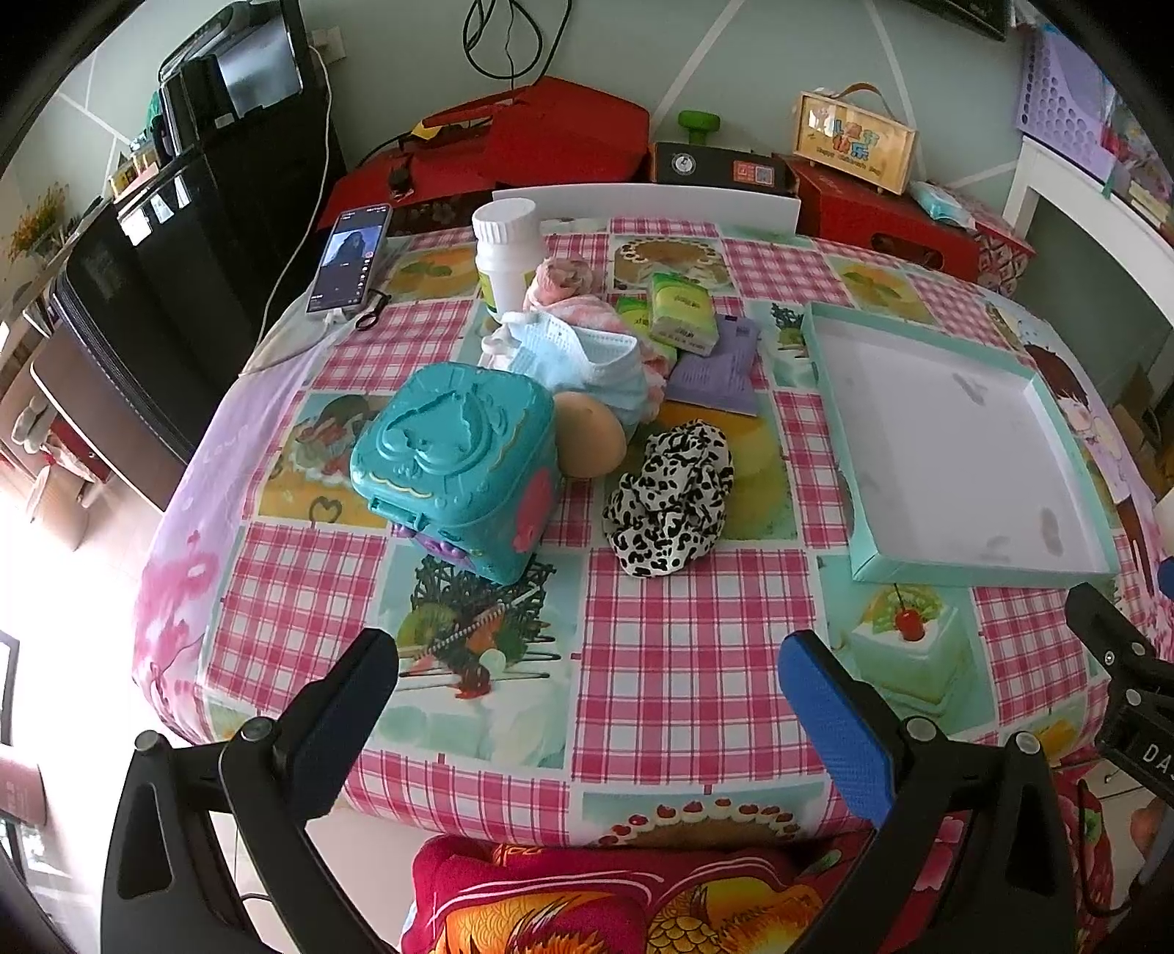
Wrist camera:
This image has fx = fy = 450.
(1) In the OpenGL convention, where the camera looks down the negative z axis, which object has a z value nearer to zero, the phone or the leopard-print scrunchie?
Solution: the leopard-print scrunchie
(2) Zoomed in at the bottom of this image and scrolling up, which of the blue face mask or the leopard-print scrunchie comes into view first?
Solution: the leopard-print scrunchie
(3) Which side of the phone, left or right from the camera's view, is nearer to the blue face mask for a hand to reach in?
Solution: right
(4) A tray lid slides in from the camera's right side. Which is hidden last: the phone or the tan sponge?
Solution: the phone
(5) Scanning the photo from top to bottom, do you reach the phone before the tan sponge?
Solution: yes
